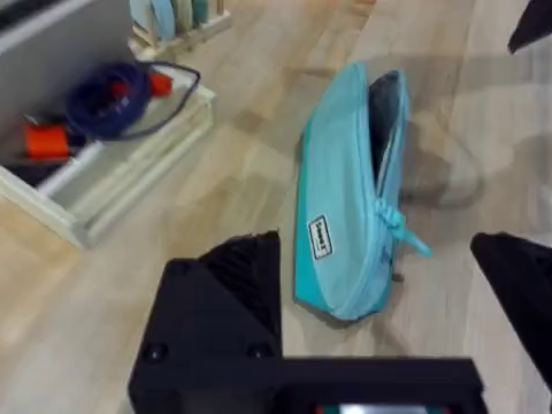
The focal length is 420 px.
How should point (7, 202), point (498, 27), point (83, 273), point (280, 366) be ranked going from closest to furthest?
point (280, 366)
point (83, 273)
point (7, 202)
point (498, 27)

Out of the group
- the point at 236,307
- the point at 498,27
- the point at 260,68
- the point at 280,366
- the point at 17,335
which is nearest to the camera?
the point at 280,366

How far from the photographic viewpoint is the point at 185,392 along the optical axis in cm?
9.1

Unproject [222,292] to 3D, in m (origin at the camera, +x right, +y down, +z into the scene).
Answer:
(-0.015, 0.025, 0.121)

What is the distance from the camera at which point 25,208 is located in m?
0.359

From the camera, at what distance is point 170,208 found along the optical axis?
1.250 ft

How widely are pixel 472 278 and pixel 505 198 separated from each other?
0.107 meters

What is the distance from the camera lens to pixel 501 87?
1.702ft

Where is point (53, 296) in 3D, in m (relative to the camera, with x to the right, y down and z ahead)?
(-0.174, 0.070, 0.330)

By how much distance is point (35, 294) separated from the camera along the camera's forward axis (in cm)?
33.0

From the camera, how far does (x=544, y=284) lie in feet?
0.472

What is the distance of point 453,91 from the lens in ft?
1.660

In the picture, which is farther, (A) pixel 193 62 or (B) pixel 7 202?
(A) pixel 193 62

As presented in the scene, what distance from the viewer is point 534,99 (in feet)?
1.678

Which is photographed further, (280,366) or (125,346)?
(125,346)

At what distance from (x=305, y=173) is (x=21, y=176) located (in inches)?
9.54

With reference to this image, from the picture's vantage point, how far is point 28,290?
13.06 inches

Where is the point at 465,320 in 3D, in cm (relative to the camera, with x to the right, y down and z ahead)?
(15.8, 9.4, 34.5)

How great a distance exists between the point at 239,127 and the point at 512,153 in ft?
0.981

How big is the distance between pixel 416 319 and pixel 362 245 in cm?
10.4

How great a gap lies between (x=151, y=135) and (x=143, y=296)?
0.149m

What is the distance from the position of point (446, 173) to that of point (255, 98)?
22.0 cm

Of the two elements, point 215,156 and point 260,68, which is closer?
point 215,156
